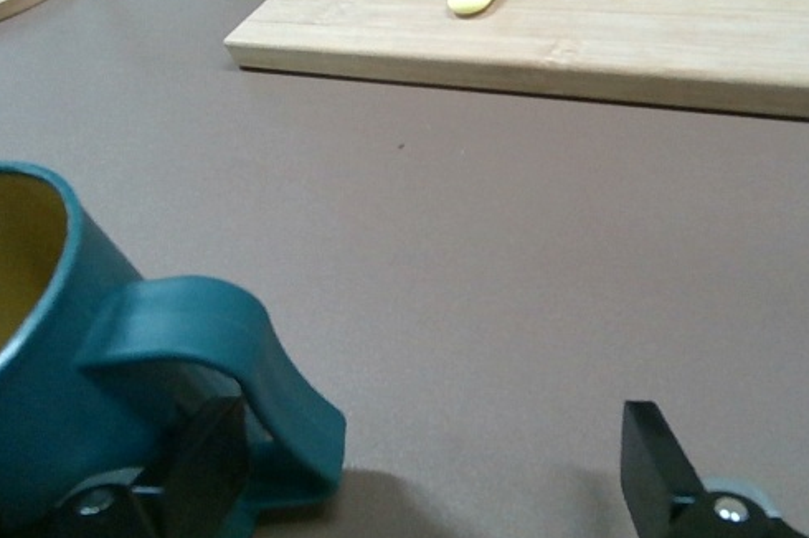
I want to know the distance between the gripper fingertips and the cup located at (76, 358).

8.6 cm.

